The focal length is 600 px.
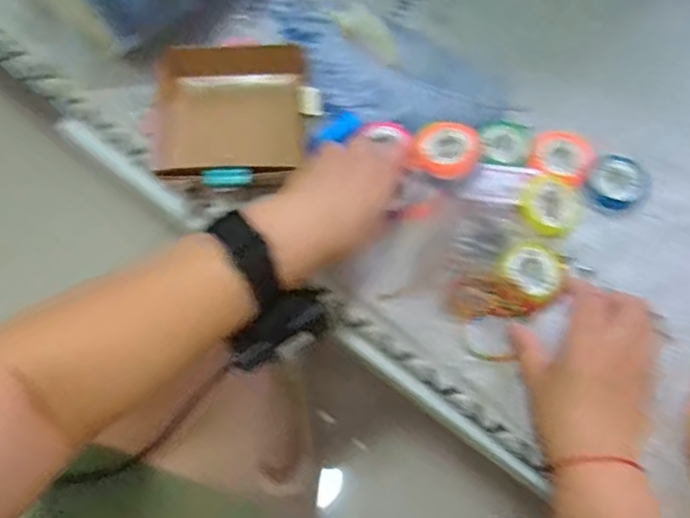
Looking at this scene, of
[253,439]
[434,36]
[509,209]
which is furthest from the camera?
[253,439]

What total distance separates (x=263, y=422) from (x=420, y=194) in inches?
16.84

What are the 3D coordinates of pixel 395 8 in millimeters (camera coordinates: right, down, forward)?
(53, -261, 627)

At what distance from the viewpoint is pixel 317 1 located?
2.054 feet

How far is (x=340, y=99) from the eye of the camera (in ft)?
1.86

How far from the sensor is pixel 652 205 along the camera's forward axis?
496 mm

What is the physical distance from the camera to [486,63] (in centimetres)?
59.8

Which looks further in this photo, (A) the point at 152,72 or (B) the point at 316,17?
(B) the point at 316,17

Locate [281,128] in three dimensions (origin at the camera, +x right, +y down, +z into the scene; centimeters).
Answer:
(-5.9, -12.1, 55.6)

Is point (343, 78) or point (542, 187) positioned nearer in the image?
point (542, 187)

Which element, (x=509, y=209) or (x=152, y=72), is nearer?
(x=509, y=209)

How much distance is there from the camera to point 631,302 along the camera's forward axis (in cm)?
40.6

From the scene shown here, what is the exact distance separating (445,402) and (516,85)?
316 mm

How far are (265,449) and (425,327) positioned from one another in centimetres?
41.5

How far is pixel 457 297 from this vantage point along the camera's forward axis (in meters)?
0.48

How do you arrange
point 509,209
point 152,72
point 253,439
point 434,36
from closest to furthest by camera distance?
point 509,209, point 152,72, point 434,36, point 253,439

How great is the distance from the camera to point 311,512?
81.9 centimetres

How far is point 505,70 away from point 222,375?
403 millimetres

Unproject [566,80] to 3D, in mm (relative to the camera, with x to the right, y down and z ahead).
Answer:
(215, -174, 586)

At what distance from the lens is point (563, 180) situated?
51.3 cm

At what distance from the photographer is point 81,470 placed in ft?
1.33

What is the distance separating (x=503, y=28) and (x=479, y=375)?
0.36 m

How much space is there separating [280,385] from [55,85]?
44.6 centimetres
